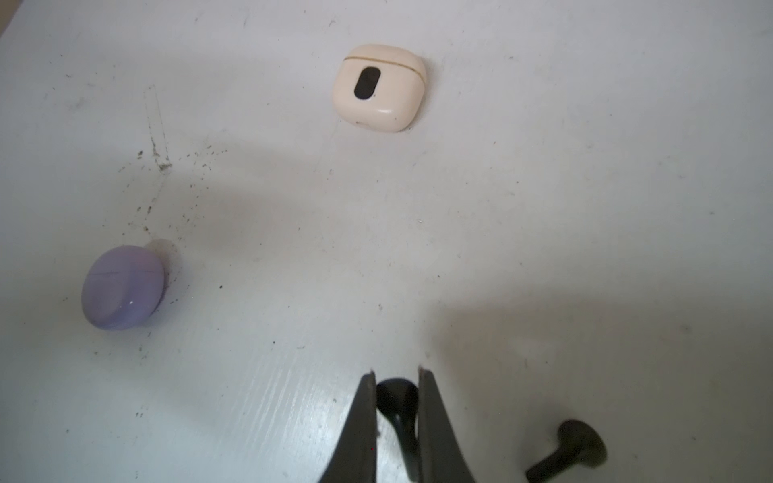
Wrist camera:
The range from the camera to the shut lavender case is 16 centimetres.
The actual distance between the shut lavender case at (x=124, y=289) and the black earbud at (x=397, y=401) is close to 18 centimetres.
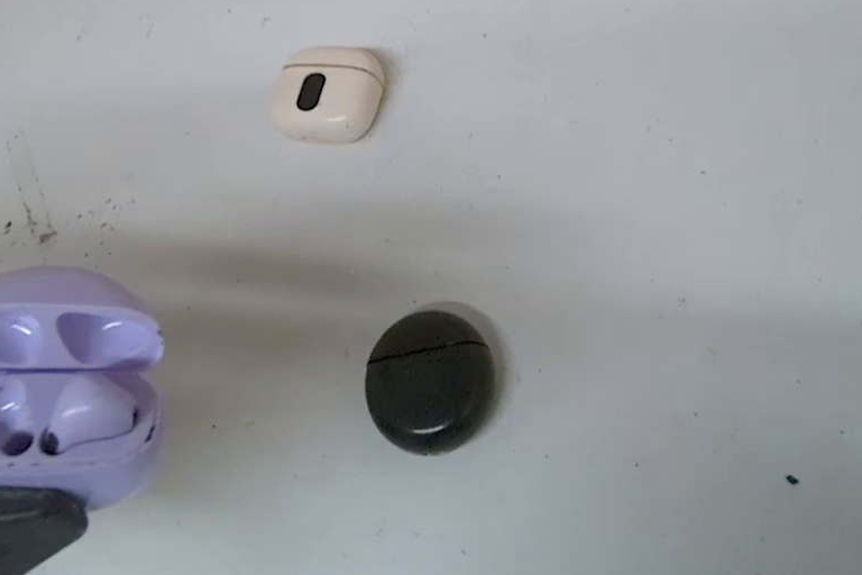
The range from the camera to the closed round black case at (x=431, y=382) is 27 centimetres.
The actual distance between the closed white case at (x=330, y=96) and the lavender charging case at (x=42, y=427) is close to 21 centimetres.
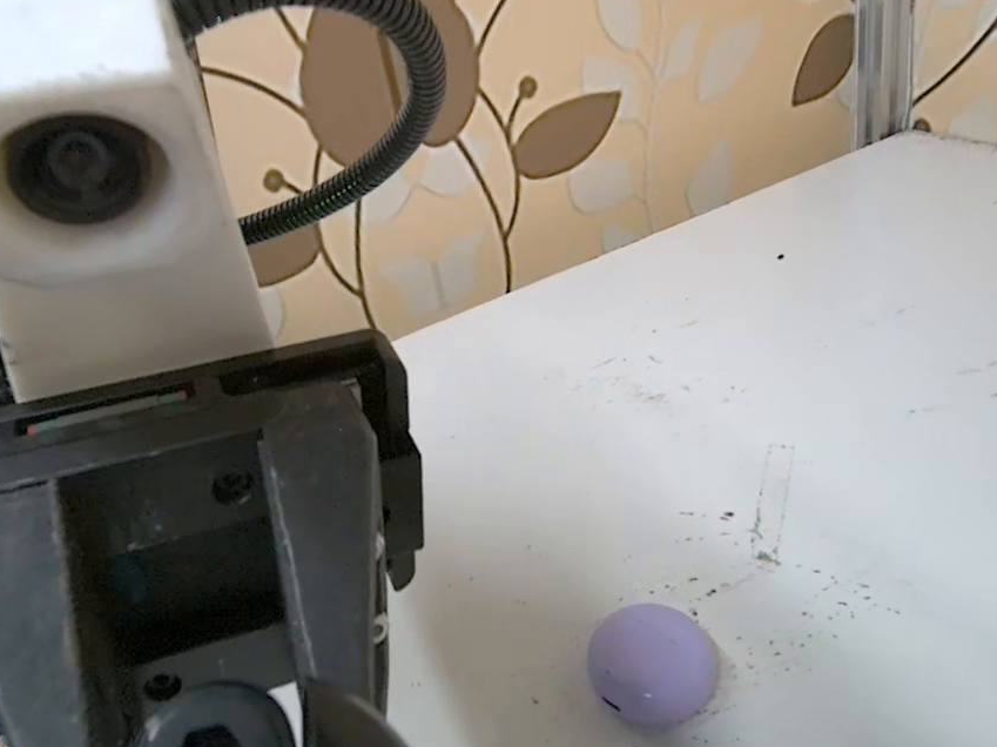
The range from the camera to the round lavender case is 31 centimetres.
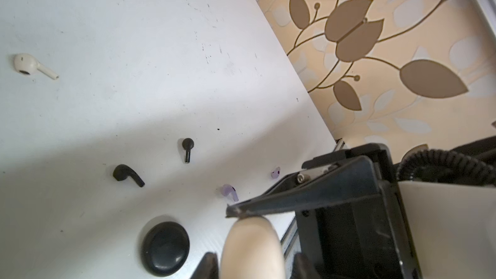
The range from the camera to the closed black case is 21 centimetres.
